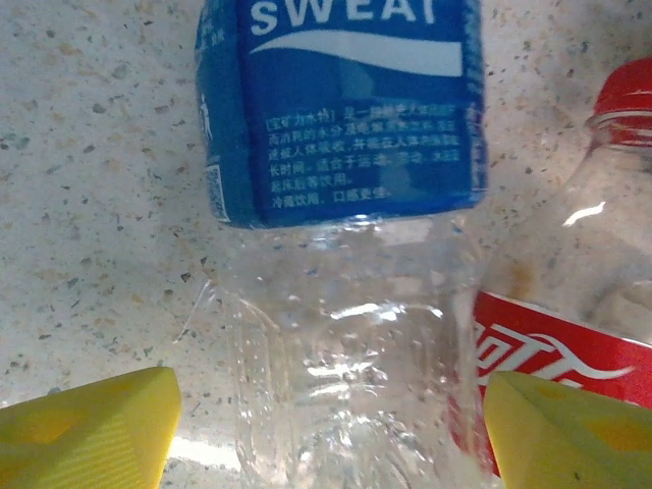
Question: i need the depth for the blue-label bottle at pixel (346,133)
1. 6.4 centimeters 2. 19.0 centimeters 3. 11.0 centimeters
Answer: 1

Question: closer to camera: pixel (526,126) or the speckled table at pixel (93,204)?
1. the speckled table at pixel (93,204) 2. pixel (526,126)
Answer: 1

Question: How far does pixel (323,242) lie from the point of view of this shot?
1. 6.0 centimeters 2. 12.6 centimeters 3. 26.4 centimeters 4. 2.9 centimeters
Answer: 2

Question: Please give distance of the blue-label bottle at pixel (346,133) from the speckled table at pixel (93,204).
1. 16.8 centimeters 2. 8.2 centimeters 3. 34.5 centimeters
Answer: 2

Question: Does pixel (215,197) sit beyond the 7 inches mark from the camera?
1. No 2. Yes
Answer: 1

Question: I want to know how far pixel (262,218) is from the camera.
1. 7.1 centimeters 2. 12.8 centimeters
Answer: 1

